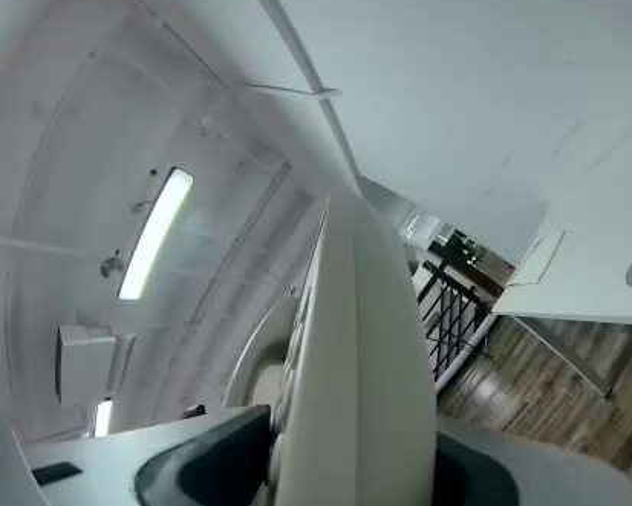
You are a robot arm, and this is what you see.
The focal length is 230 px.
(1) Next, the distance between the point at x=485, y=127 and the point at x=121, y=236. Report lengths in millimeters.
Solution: Just about 2828 mm.
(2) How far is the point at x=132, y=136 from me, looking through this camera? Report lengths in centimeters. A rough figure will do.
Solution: It's roughly 158 cm from the lens.
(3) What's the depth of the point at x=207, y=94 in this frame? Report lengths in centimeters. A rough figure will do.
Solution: 193 cm, roughly.
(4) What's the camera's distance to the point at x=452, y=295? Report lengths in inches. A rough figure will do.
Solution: The point at x=452, y=295 sits about 151 in away.
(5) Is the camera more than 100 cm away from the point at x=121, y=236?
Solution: yes
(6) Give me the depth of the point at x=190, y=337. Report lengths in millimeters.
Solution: Around 3361 mm.
